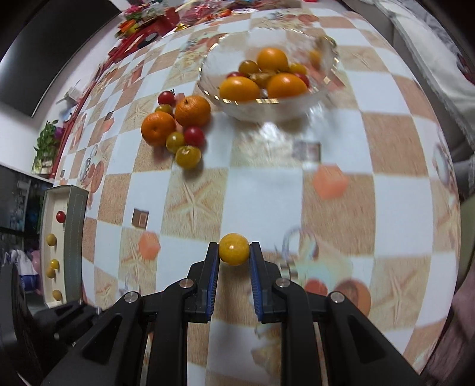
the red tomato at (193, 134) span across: 1.9 cm.
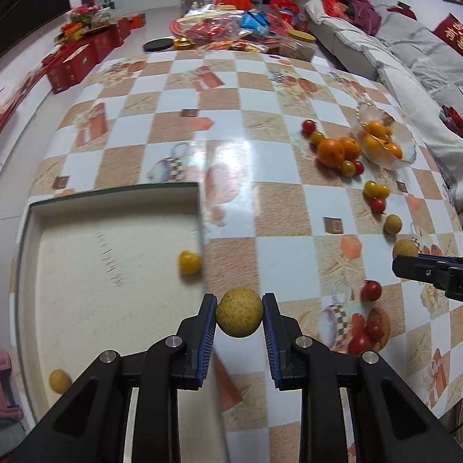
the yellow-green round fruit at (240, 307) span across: 2.3 cm.
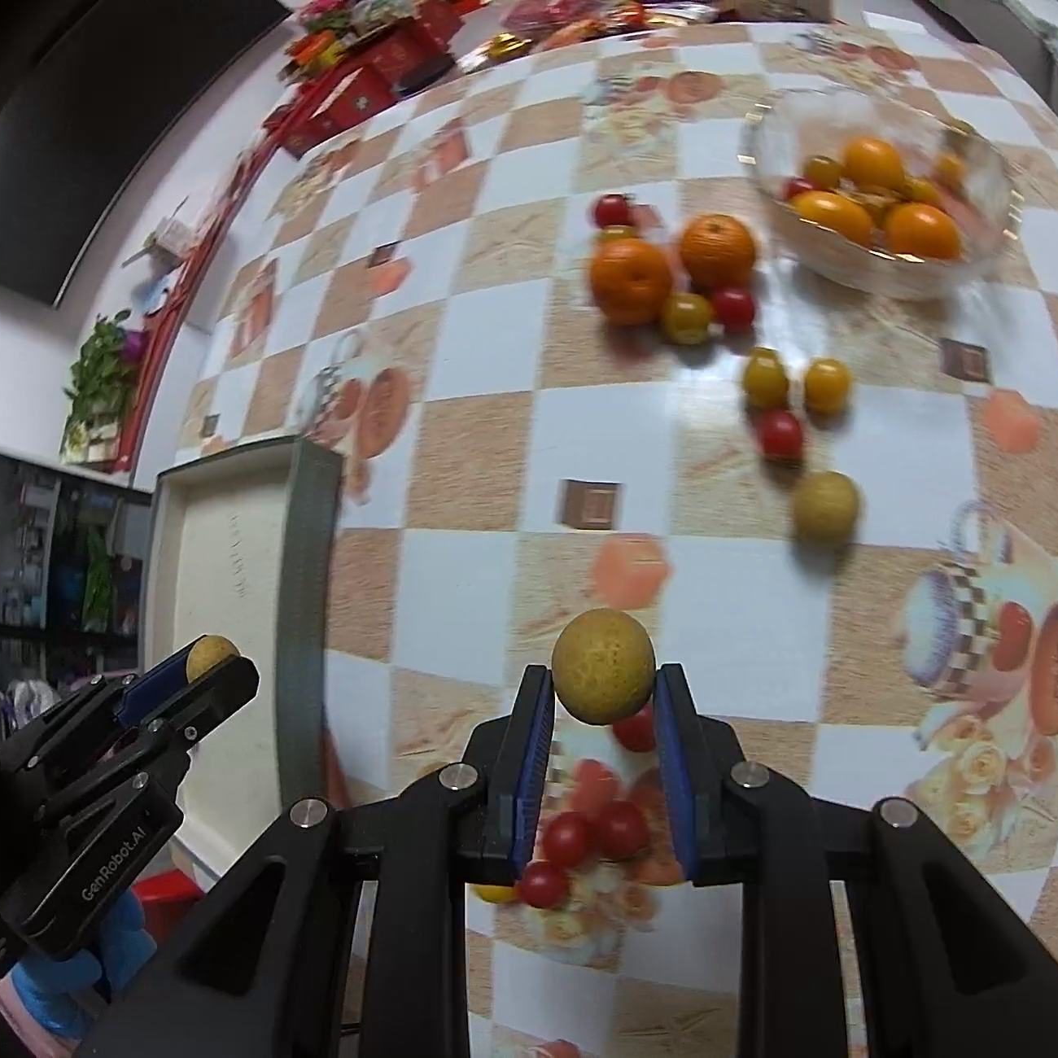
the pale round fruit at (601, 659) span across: 2.3 cm.
